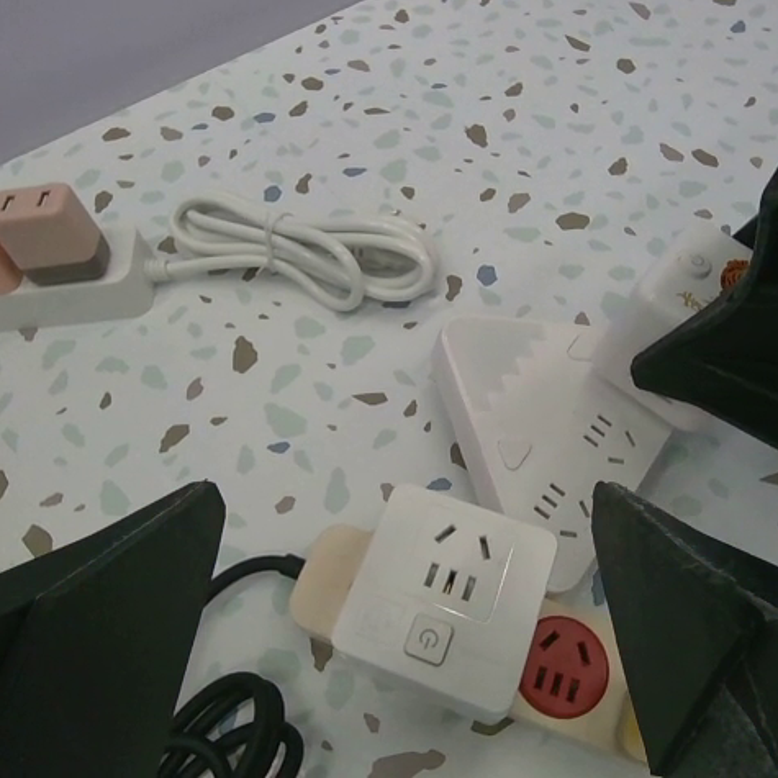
Compared with the plug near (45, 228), which side edge of the frame is the white socket face marked DELIXI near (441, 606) farther from, right or left? Answer: left
If the white socket face marked DELIXI's image x-coordinate (increasing rightward) were mistakenly reported using the plug's, would the value be too large or too small? Answer: too small
Adding atmospheric haze in post, where far objects fade toward gray, which of the white socket face marked DELIXI or the plug would fade more toward gray? Answer: the plug
If a point cloud filter discards everything beyond a cutoff distance, which of the plug or the white socket face marked DELIXI could survive while the other is cut? Answer: the white socket face marked DELIXI
Rotate this image 180 degrees: would the plug then appear lower than the white socket face marked DELIXI? Answer: yes
